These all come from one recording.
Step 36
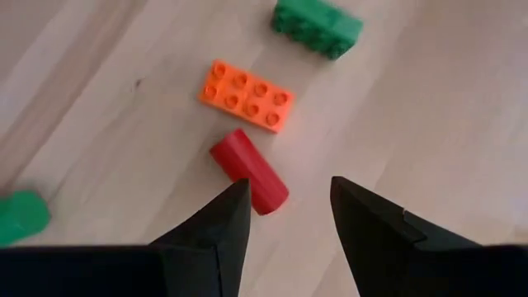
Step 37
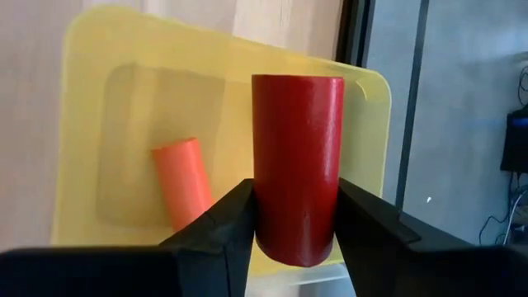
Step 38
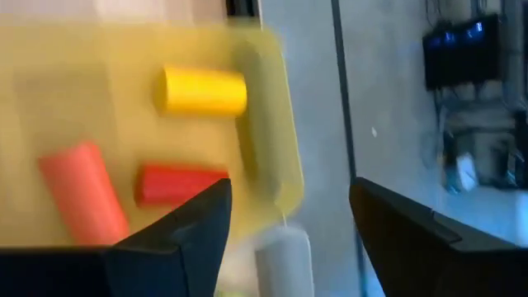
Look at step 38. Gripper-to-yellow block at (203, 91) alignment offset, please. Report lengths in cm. Left 5.2 centimetres; up 2.8 centimetres.
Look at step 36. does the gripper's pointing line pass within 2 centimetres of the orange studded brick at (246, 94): No.
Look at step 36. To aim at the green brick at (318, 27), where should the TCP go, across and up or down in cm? Right 2.8 centimetres; up 7.0 centimetres.
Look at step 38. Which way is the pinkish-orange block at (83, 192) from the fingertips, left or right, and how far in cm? Left 11.0 centimetres.
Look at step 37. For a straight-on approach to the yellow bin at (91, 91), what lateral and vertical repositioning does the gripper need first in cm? Left 11.8 centimetres; up 3.1 centimetres.
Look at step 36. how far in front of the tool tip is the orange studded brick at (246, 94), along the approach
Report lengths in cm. About 9.9 centimetres.
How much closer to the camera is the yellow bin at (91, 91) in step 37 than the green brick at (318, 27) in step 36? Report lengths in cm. 2.6 centimetres.
